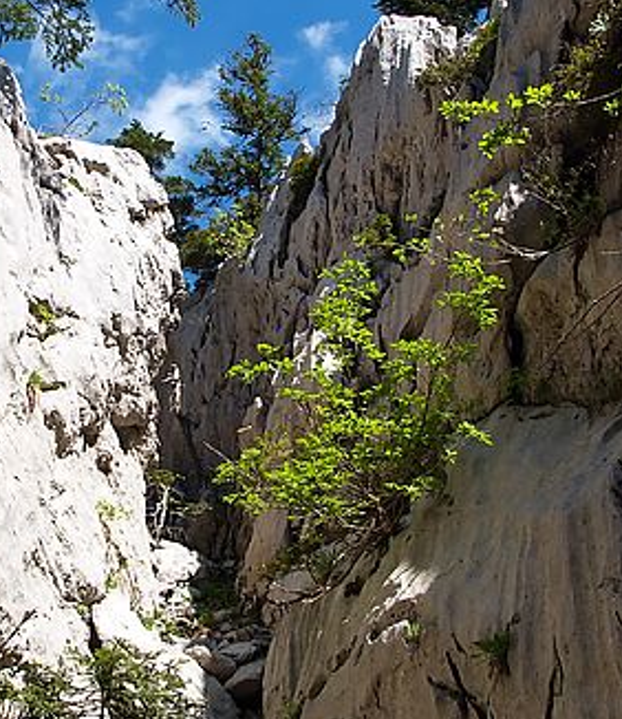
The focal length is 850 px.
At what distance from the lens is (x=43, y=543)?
11.7 m

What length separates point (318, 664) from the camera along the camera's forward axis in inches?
448

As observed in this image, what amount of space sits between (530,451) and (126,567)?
821 centimetres

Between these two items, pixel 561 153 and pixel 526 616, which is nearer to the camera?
pixel 526 616

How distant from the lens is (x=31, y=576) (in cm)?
1109

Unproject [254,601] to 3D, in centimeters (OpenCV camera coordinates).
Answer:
(-113, 467, 1722)

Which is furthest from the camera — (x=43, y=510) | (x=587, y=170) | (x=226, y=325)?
(x=226, y=325)

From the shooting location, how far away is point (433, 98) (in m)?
17.1

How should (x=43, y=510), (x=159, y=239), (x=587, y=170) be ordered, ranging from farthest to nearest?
(x=159, y=239)
(x=43, y=510)
(x=587, y=170)

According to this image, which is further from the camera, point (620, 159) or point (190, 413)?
point (190, 413)

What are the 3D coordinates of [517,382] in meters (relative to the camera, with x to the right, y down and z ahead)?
(2.41, 0.24, 10.25)

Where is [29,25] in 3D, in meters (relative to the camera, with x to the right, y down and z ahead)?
(-3.98, -4.73, 11.44)

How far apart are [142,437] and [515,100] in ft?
39.0

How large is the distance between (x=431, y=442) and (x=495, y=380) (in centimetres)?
114

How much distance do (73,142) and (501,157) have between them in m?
11.5

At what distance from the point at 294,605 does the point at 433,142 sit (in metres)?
9.09

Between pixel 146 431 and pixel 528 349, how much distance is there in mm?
10108

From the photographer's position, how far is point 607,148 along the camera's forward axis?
9.88 m

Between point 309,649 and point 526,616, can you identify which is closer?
point 526,616

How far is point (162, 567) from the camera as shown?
18.4 meters

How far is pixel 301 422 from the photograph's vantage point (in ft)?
54.4

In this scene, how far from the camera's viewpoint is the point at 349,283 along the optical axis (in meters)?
14.0

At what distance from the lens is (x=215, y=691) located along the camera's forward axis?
14.3 metres
